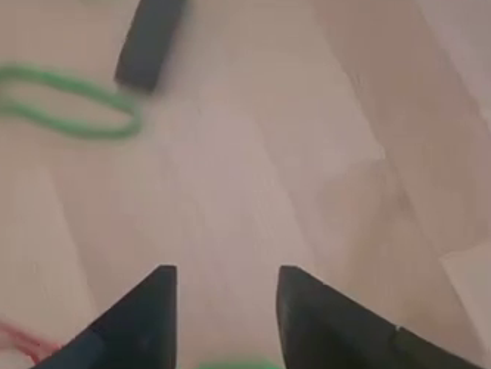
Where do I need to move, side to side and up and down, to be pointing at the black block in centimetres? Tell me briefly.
2.2 cm left and 6.0 cm up in the gripper frame.
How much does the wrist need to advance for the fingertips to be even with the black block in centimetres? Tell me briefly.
Close to 13.3 cm.
